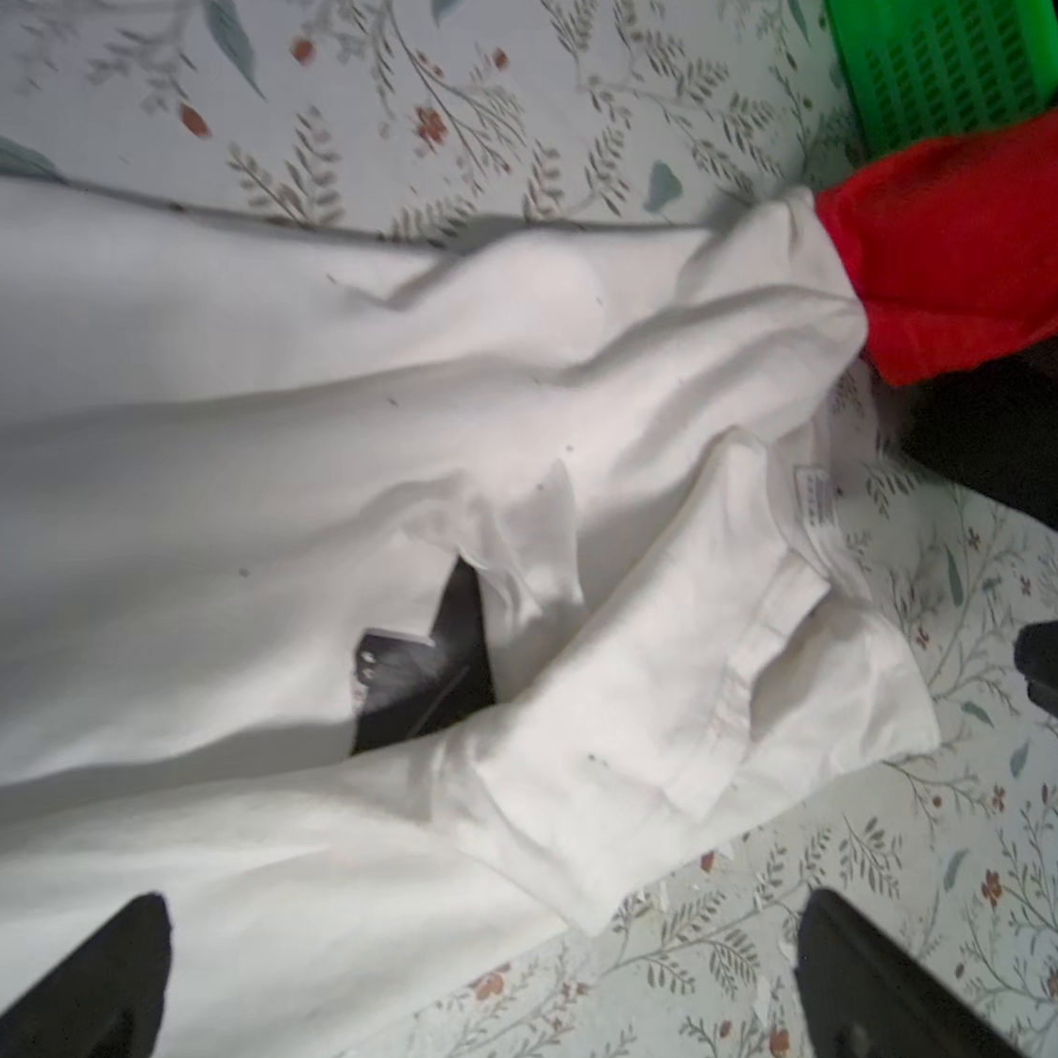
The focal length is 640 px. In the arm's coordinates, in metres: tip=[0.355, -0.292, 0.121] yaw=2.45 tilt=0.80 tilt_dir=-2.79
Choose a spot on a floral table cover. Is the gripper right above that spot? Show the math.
Floral table cover: at (401, 120)
Going straight down, the gripper lands at: (320, 833)
Error right in the image: about 0.019 m
Error up in the image: about 0.228 m
Image right, in the arm's axes = (cos(yaw), sin(yaw)) = (cos(2.45), sin(2.45)) = (-0.770, 0.638)
Image up, in the arm's axes = (-sin(yaw), cos(yaw)) = (-0.638, -0.770)
Move = error right * image right + error up * image up = 0.019 * (-0.770, 0.638) + 0.228 * (-0.638, -0.770) = (-0.160, -0.163) m
New position = tip + move = (0.355, -0.292) + (-0.160, -0.163) = (0.195, -0.455) m
Distance to move = sqrt((-0.160)^2 + (-0.163)^2) = 0.228 m
Lined up (within 0.02 m)? 0.228 >= 0.02, so no
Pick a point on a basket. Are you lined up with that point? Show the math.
Basket: at (948, 64)
Going straight down, the gripper lands at: (320, 833)
Error right in the image: about 0.287 m
Error up in the image: about 0.328 m
Image right, in the arm's axes = (cos(yaw), sin(yaw)) = (cos(2.45), sin(2.45)) = (-0.770, 0.638)
Image up, in the arm's axes = (-sin(yaw), cos(yaw)) = (-0.638, -0.770)
Move = error right * image right + error up * image up = 0.287 * (-0.770, 0.638) + 0.328 * (-0.638, -0.770) = (-0.430, -0.069) m
New position = tip + move = (0.355, -0.292) + (-0.430, -0.069) = (-0.075, -0.361) m
Distance to move = sqrt((-0.430)^2 + (-0.069)^2) = 0.436 m
Lined up (within 0.02 m)? 0.436 >= 0.02, so no
